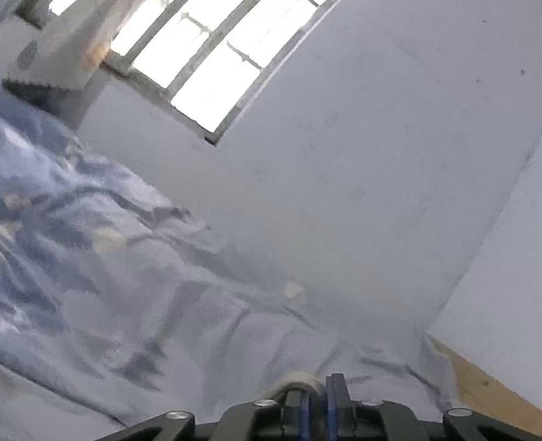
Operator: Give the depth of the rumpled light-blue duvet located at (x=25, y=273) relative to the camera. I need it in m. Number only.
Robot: 0.654
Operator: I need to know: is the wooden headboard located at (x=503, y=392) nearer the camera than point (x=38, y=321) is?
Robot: no
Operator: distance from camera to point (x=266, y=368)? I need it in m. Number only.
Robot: 0.867
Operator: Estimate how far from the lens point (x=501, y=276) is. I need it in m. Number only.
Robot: 1.404
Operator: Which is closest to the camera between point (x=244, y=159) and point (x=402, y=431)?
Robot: point (x=402, y=431)
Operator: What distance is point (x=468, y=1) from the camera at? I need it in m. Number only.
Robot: 1.481
